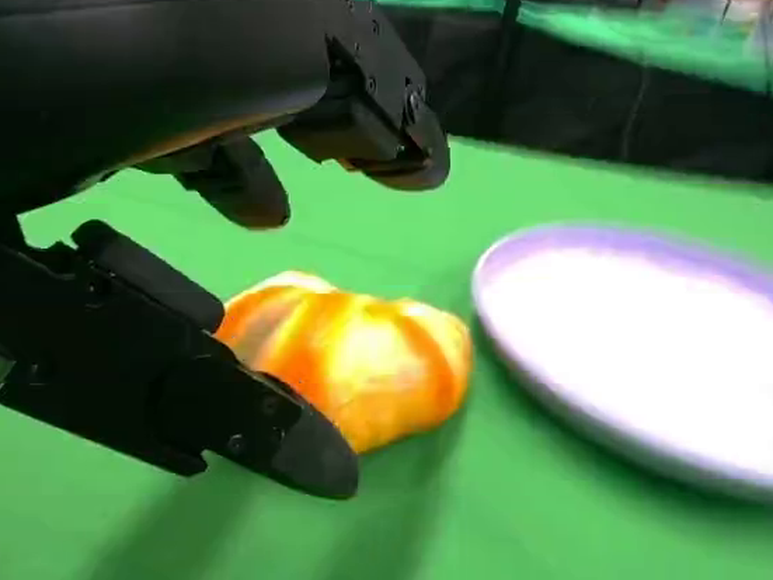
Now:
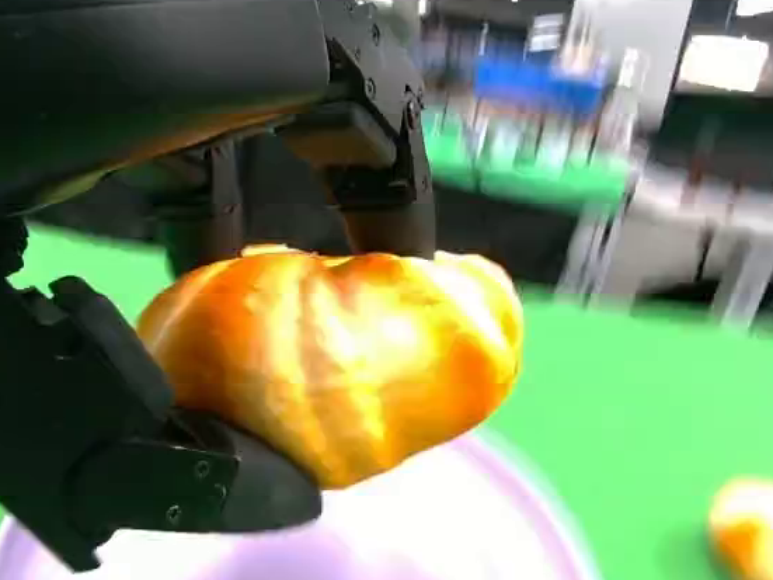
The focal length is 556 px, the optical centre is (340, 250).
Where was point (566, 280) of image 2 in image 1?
out of view
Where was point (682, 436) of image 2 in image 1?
out of view
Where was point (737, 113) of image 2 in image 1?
out of view
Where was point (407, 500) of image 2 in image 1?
[733, 328]
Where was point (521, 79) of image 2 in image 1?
out of view
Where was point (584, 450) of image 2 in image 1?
out of view
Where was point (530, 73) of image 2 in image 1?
out of view
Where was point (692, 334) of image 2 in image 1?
out of view
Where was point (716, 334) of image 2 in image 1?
out of view
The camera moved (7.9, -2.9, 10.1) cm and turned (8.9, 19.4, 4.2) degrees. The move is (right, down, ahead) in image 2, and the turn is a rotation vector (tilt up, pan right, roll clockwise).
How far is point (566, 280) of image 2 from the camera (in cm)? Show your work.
In image 1: out of view, so can't triangulate
Estimated depth ≈ 97.6 cm
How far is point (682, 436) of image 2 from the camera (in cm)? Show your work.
In image 1: out of view, so can't triangulate
Estimated depth ≈ 32.5 cm
